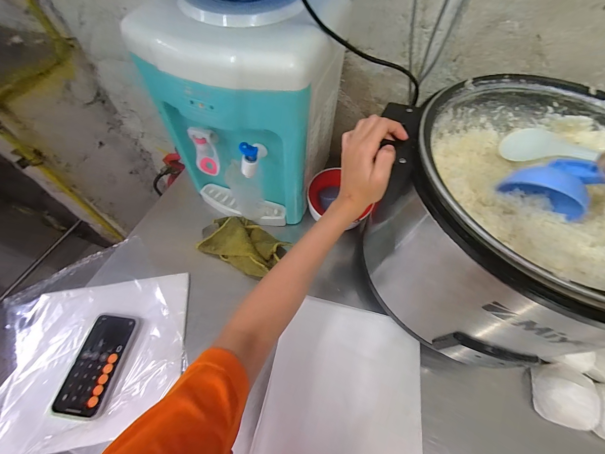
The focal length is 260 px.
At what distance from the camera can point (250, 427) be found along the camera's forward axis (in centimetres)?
40.7

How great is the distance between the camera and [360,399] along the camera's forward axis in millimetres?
437

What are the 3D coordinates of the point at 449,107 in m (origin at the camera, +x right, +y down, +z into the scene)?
(0.208, -0.170, 0.374)

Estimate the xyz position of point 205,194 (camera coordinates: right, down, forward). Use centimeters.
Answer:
(-23.2, -7.7, 62.9)

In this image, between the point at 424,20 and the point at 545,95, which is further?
the point at 424,20

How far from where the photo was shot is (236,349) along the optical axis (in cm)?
28.4

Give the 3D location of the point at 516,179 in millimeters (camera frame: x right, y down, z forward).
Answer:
(302, -67, 372)

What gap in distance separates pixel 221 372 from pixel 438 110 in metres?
0.41

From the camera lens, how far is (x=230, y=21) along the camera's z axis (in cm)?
36.6

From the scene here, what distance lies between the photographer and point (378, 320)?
49.1 centimetres

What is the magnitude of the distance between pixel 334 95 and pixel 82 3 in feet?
2.30

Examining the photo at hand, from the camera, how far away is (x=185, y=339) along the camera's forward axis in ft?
1.55

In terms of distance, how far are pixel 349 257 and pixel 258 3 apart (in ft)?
1.66

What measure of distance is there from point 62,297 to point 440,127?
734mm

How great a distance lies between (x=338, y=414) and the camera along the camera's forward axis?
427 millimetres

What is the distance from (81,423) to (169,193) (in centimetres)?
44.8

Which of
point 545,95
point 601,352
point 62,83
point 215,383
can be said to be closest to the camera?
point 215,383

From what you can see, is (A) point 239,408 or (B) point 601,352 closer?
(A) point 239,408

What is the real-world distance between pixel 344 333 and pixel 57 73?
1080 mm

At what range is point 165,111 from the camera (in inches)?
17.68

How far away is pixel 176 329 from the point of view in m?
0.47

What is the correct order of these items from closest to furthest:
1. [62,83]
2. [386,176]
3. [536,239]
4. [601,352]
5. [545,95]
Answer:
[386,176]
[536,239]
[545,95]
[601,352]
[62,83]
